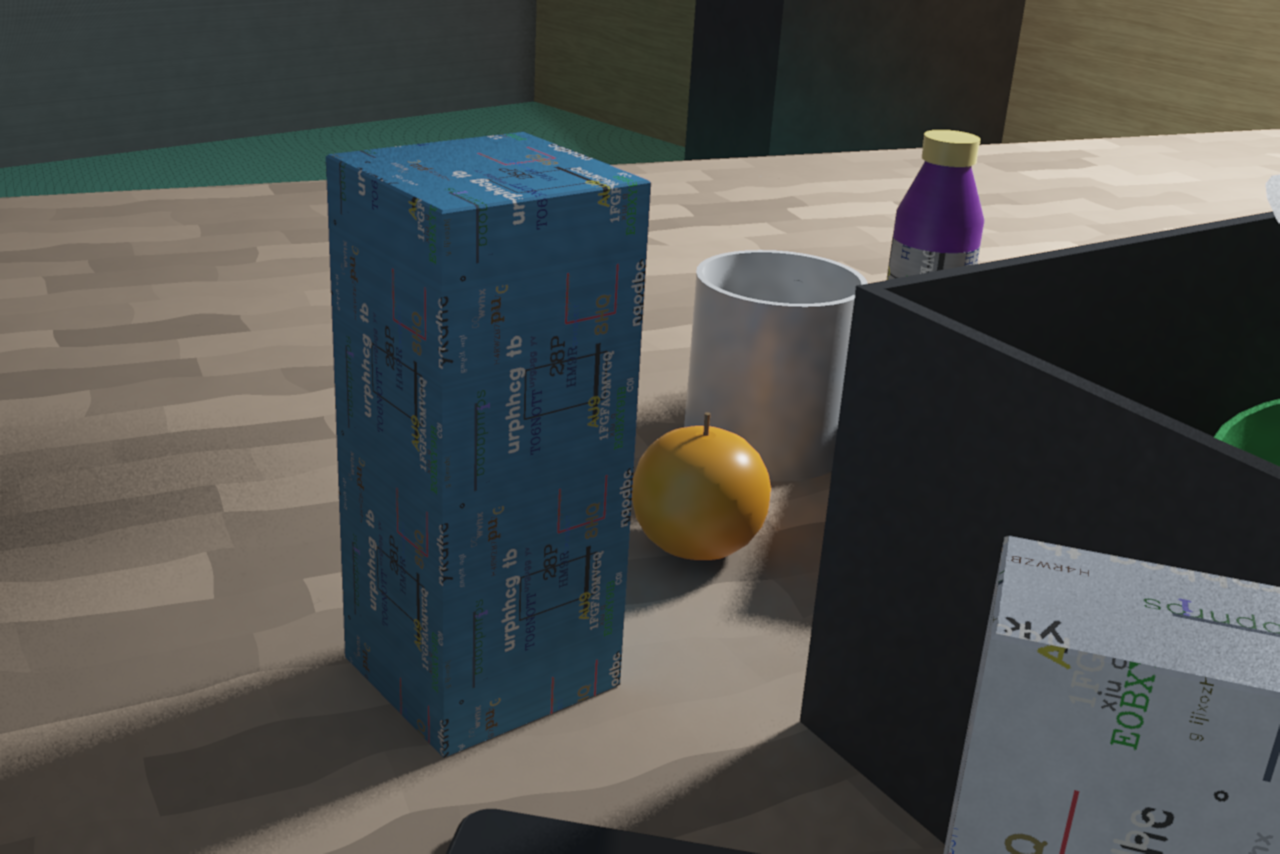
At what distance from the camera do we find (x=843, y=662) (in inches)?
18.97

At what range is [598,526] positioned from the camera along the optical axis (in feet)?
1.590

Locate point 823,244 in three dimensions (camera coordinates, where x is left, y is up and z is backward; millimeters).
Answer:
(-141, 140, -1058)

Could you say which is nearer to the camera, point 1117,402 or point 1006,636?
point 1006,636

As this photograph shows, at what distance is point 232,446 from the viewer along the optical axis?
689mm

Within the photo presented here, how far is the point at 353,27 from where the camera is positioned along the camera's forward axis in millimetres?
4143

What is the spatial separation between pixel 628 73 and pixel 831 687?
4.028 metres

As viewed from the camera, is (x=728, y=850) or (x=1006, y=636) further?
(x=728, y=850)

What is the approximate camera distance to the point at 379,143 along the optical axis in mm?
4055

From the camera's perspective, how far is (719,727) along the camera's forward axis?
1.656ft

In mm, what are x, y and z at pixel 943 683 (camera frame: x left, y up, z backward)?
(-97, -82, -440)

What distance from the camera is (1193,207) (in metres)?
1.224

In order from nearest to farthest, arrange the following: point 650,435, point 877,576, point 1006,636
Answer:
point 1006,636, point 877,576, point 650,435

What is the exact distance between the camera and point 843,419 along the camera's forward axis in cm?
45.7

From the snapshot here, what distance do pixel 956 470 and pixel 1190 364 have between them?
0.189m

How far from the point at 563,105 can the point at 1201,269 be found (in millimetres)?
4220

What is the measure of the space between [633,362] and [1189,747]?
0.868ft

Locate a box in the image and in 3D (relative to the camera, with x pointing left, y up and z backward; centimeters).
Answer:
[485,424], at (4.9, 0.1, -43.6)
